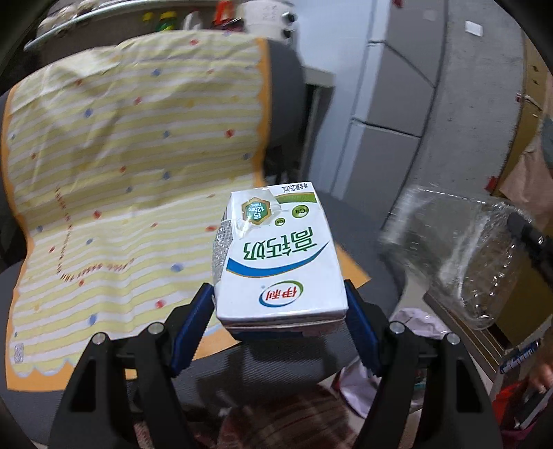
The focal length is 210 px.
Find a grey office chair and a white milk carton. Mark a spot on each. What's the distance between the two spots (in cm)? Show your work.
Grey office chair: pixel (293, 86), depth ≈ 39.6 cm
White milk carton: pixel (276, 256), depth ≈ 11.9 cm
Gap in the image plane ≈ 34.5 cm
Depth gap = 39.6 − 11.9 = 27.7 cm
Straight-line distance = √(gap in the image plane² + depth gap²) = √(34.5² + 27.7²) = 44.2 cm
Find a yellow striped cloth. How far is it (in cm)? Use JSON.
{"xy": [138, 145], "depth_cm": 29.3}
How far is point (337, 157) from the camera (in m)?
0.652
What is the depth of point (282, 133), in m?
0.442
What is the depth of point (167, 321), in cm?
8.0
